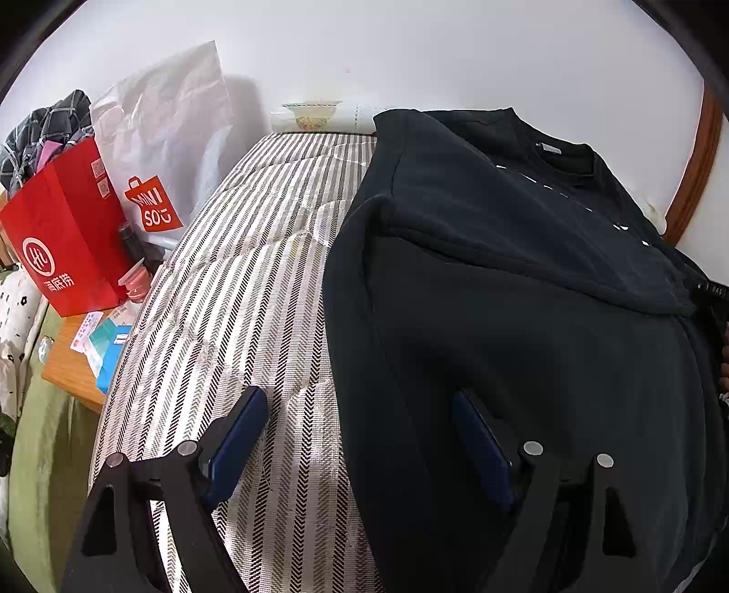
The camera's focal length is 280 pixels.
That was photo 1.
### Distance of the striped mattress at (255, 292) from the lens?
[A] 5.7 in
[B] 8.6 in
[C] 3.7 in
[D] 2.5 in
[A]

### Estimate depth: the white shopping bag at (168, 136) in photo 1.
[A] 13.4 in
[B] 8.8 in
[B]

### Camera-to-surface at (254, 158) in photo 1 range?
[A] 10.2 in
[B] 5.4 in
[A]

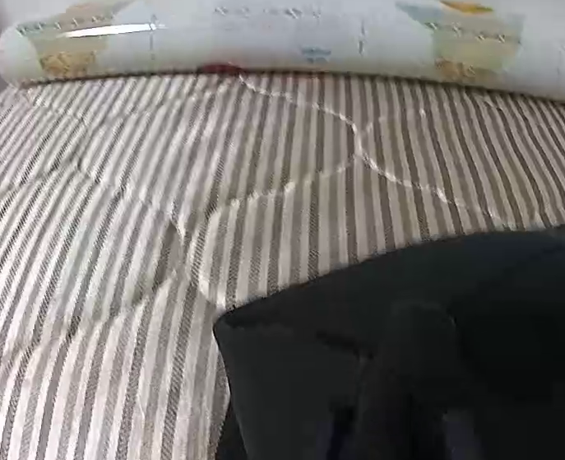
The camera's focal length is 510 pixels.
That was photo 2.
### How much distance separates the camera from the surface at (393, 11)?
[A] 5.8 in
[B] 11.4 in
[B]

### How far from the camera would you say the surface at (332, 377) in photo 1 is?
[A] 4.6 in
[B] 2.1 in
[A]

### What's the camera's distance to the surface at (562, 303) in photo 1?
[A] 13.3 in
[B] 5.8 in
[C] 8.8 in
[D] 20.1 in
[B]

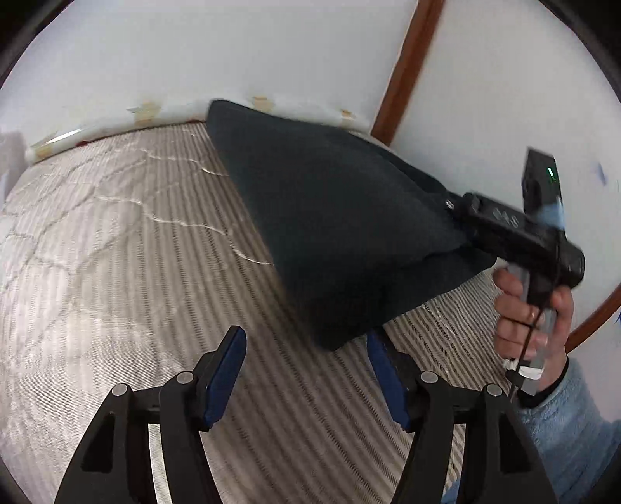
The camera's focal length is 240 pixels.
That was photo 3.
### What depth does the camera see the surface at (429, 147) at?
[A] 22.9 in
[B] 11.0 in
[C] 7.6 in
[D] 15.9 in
[A]

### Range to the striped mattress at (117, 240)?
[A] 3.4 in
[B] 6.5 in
[B]

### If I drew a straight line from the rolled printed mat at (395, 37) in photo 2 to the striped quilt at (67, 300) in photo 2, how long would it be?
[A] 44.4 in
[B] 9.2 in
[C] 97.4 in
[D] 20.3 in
[B]

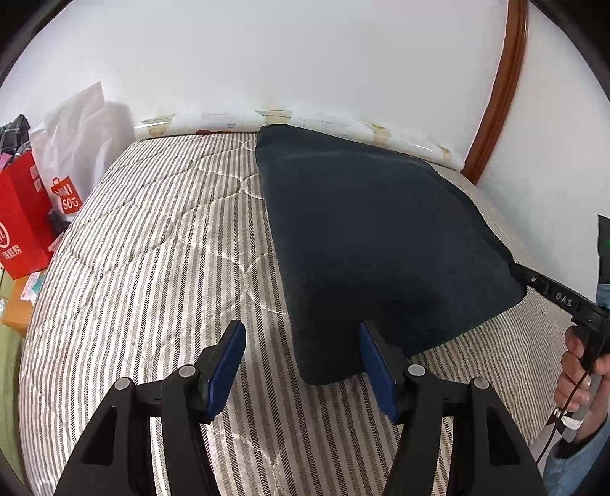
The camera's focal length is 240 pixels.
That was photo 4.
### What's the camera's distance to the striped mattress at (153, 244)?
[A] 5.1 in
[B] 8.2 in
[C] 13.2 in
[B]

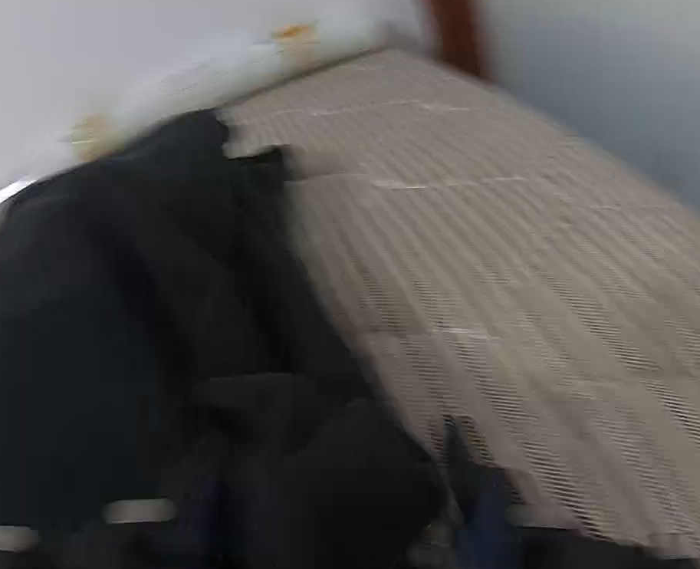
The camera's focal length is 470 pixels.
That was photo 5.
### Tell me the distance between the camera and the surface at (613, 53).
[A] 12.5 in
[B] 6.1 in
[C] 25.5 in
[A]

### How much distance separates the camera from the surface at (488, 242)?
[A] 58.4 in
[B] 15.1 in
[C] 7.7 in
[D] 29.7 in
[C]

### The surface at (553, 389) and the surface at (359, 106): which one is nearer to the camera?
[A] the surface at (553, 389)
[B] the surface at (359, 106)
[A]

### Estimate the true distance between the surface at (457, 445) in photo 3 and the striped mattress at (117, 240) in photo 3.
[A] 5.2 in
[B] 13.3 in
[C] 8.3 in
[B]

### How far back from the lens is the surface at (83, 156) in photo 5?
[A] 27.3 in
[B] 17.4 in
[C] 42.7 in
[B]

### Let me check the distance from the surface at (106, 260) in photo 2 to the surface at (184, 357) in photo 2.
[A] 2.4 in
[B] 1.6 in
[A]

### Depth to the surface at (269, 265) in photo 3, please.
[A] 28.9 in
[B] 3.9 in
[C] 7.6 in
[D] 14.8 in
[C]

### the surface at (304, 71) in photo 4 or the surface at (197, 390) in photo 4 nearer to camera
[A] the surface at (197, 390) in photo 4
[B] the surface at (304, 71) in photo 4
[A]

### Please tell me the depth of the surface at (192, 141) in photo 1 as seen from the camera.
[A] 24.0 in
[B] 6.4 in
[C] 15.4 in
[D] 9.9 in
[D]

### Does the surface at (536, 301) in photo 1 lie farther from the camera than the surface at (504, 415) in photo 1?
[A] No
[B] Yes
[B]

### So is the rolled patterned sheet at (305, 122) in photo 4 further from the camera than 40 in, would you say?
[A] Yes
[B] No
[B]

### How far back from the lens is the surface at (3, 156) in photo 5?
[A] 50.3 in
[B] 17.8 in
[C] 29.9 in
[B]

